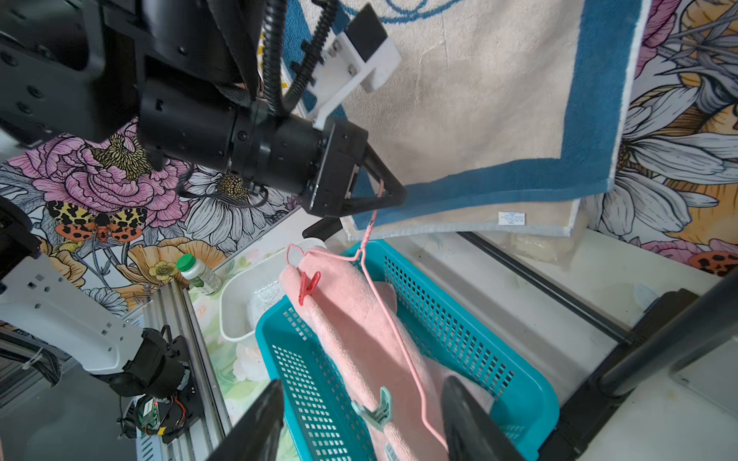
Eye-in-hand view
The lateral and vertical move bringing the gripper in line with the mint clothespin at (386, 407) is 0.9 inches to the right and 7.2 inches down.
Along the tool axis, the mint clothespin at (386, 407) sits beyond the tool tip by 4.3 inches.
